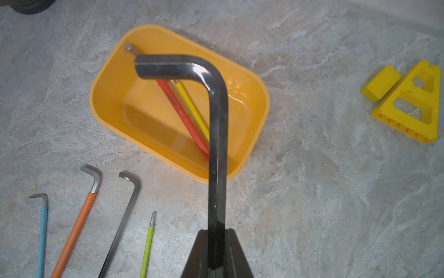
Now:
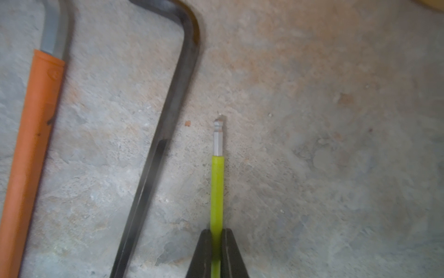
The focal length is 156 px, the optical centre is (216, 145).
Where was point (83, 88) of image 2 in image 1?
[101, 201]
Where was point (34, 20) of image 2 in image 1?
[90, 180]
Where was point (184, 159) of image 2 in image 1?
[132, 226]
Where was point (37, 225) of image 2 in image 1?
[71, 256]
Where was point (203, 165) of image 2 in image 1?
[138, 229]
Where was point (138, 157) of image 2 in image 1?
[115, 226]
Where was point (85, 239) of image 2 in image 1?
[89, 262]
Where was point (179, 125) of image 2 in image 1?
[131, 214]
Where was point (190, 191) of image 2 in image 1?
[133, 239]
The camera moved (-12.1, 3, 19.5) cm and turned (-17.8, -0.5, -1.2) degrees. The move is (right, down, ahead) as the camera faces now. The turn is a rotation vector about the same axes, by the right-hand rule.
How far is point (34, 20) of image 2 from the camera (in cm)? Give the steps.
In image 1: (90, 180)
Lens distortion: small, but non-square pixels can throw off triangulation
Depth by eye ≈ 8.6 cm
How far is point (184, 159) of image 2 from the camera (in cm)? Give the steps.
In image 1: (132, 226)
Lens distortion: small, but non-square pixels can throw off triangulation
Depth by eye ≈ 9.3 cm
